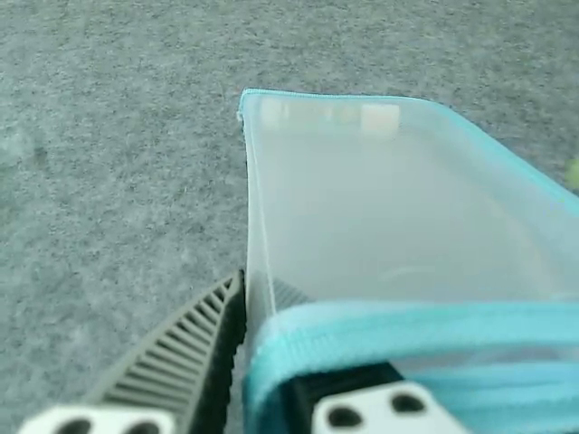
How far does the point at (553,85) sit from the point at (337,175) in mm?

194

I'm checking: the point at (337,175) further than 100 millimeters from the camera?

Yes.

Tell me if the point at (356,70) is nearer to the camera than 200 millimeters.

No.

Tell me if the point at (269,29) is nearer to the camera than 500 millimeters.

Yes.

Given the point at (553,85) and the point at (215,331), return the one farther from the camera.

point at (553,85)

